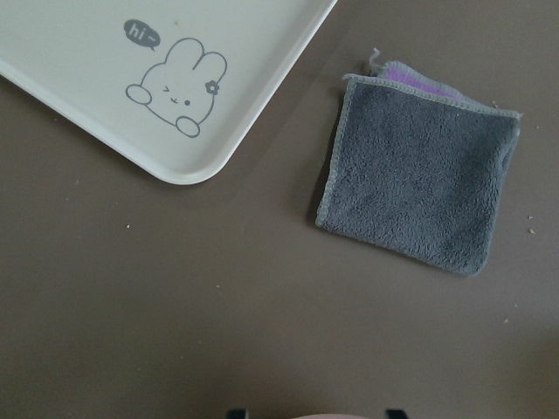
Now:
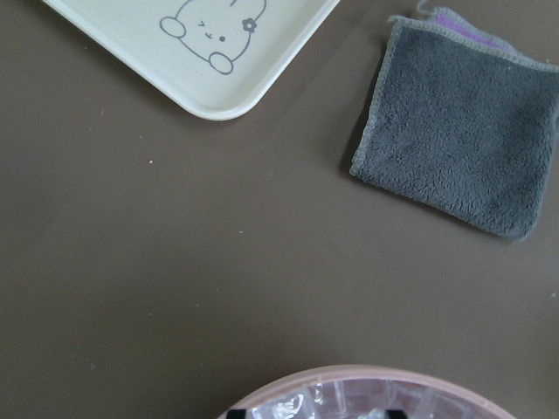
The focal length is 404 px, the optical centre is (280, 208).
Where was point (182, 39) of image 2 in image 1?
[148, 106]
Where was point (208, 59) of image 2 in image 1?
[175, 124]
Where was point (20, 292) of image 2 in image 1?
[15, 360]
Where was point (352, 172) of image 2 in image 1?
[317, 224]
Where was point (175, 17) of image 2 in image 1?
[140, 85]
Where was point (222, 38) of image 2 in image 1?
[187, 102]
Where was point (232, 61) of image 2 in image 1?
[198, 124]
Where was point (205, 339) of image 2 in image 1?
[192, 388]
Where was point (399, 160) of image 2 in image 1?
[360, 211]
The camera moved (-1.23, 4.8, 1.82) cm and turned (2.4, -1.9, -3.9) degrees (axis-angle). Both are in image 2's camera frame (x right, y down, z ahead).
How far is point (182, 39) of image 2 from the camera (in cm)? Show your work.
In image 1: (148, 106)
Lens distortion: small
Corrected for the turn = (148, 106) rotated by (-2.4, 1.9, 3.9) degrees = (170, 117)
Shift in y = 117 - 39 = 78 px
Pixels from centre = 117 - 208 = -91 px
Depth = (focal length × move down - pixels from centre × move ahead) / shift = (404 × 4.8 - (-91) × 1.82) / 78 = (1939.2 - (-165.62)) / 78 = 2104.82 / 78 = 27.0 cm
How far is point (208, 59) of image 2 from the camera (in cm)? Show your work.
In image 1: (175, 124)
Lens distortion: small
Corrected for the turn = (175, 124) rotated by (-2.4, 1.9, 3.9) degrees = (195, 136)
Shift in y = 136 - 59 = 77 px
Pixels from centre = 136 - 208 = -72 px
Depth = (focal length × move down - pixels from centre × move ahead) / shift = (404 × 4.8 - (-72) × 1.82) / 77 = (1939.2 - (-131.04)) / 77 = 2070.24 / 77 = 26.9 cm
